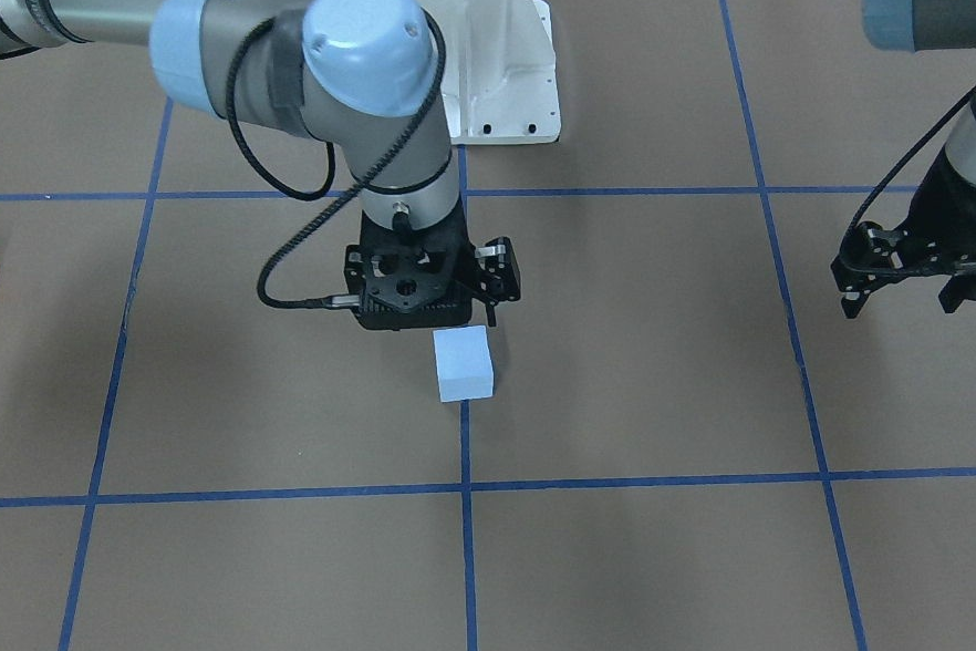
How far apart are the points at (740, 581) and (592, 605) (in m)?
0.16
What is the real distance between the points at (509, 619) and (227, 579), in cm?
29.1
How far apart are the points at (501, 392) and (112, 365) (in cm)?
44.7
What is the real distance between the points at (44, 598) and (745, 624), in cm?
70.9
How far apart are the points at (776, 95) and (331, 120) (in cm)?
83.0
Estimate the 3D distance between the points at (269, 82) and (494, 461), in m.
0.47
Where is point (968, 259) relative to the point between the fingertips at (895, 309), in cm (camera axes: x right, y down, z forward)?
1.6, -3.0, -8.6
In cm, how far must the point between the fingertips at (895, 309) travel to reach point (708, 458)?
25.8
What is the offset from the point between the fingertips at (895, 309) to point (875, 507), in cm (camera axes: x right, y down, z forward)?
5.3, 20.3, 15.3
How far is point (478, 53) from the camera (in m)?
0.97
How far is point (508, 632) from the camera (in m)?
0.78
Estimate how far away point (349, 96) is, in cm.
45.4
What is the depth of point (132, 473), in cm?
82.1
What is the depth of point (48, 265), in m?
0.92
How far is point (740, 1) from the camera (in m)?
1.18
